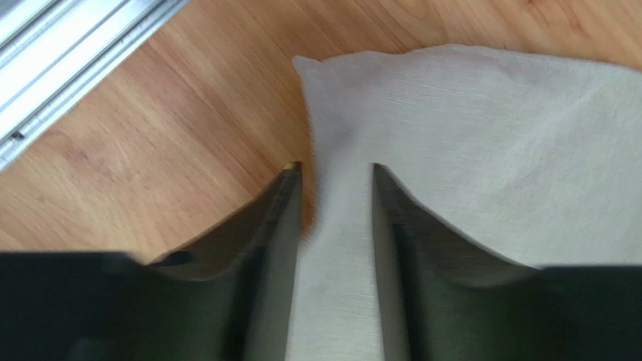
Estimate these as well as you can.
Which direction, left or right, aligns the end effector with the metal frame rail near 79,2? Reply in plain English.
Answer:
My answer: left.
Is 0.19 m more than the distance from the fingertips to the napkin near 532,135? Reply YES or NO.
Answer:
YES
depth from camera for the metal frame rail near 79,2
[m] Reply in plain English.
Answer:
Roughly 0.221 m.
